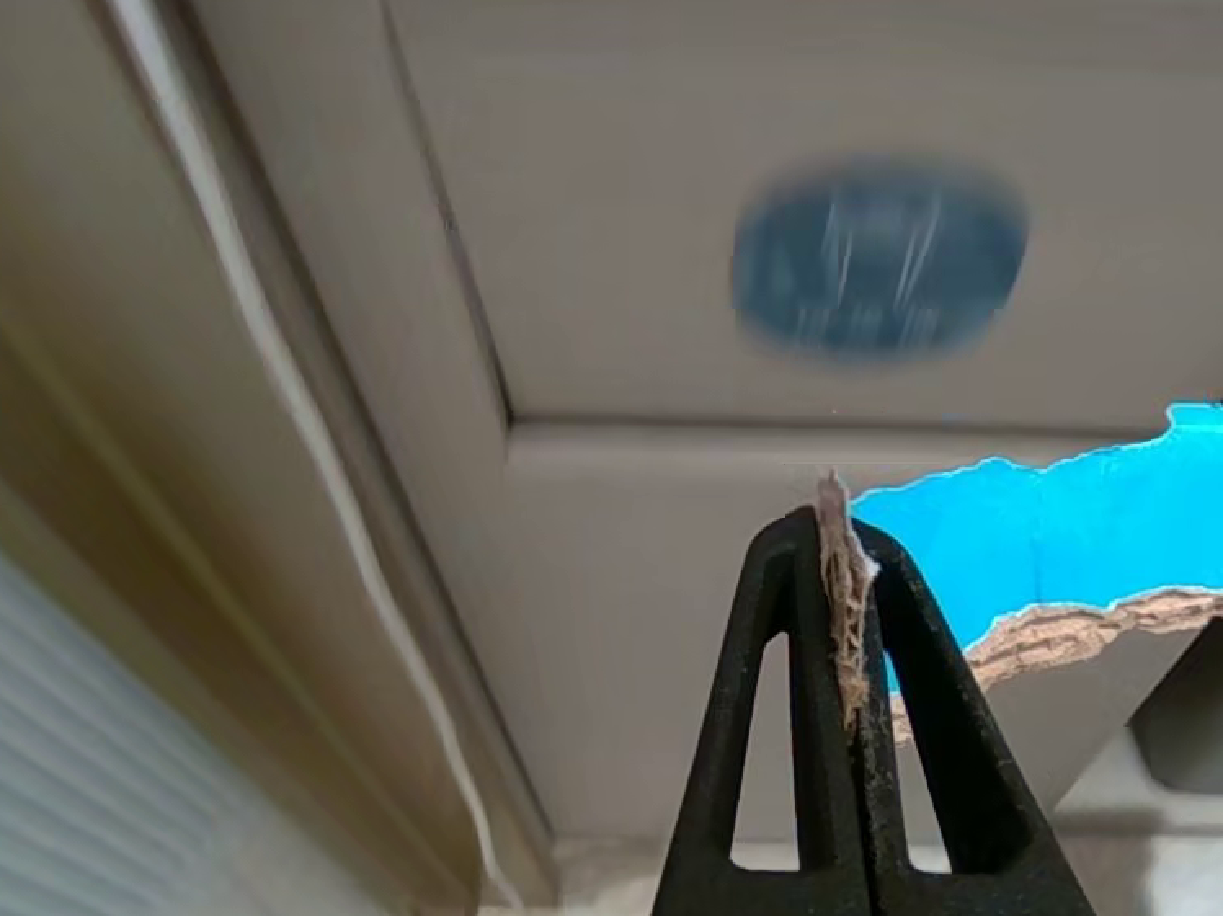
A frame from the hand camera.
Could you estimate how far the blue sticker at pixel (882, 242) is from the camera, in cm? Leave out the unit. 35.7
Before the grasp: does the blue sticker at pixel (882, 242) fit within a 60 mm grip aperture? no
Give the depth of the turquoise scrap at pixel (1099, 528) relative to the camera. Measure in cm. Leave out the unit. 13.5
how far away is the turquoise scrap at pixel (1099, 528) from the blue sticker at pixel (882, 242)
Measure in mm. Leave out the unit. 248
